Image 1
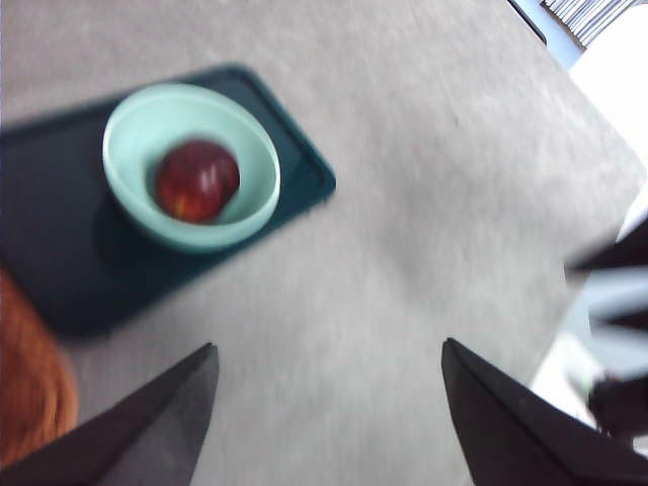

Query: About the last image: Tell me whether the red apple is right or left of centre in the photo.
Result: left
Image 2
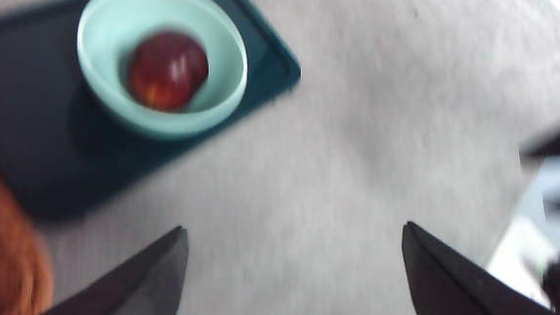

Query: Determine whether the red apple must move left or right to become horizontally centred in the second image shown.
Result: right
